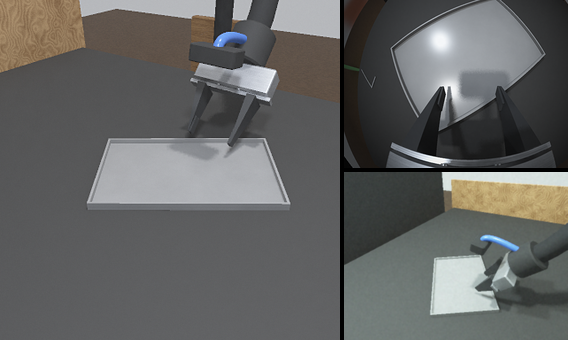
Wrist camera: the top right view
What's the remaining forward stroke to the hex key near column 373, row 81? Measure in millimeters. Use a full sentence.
Counting only the direction the gripper points, the hex key near column 373, row 81 is ahead of the jaw tips by 12 millimeters.
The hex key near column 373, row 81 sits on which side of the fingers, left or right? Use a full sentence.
In the photo, the hex key near column 373, row 81 is found to the left of the gripper.
